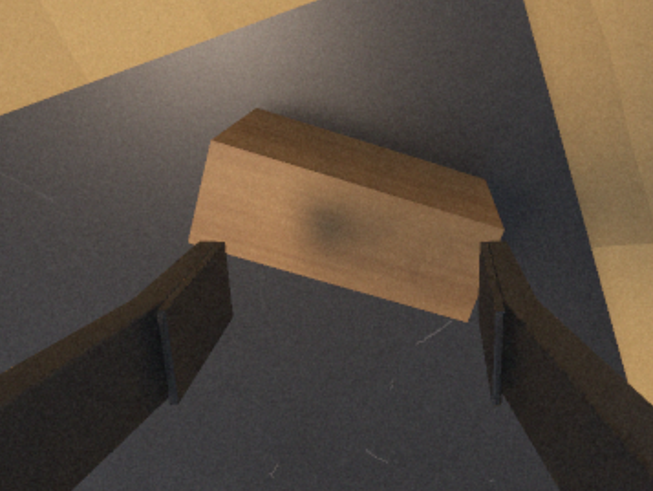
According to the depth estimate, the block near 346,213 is 186 millimeters from the camera.
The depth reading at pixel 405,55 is 215 millimeters.
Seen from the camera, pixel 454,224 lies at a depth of 183 millimeters.
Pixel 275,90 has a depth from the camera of 227 millimeters.
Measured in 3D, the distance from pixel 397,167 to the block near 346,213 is 36 millimeters.
